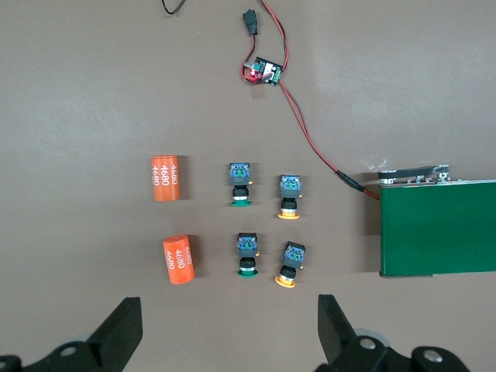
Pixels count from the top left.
Question: To grab the smooth orange cylinder at <176, 246>, do I steer left or right?
A. right B. left
Answer: B

Question: Tell me the along-axis distance from the gripper's tips to the smooth orange cylinder at <176, 246>.
A. 73.7 cm B. 37.0 cm
Answer: B

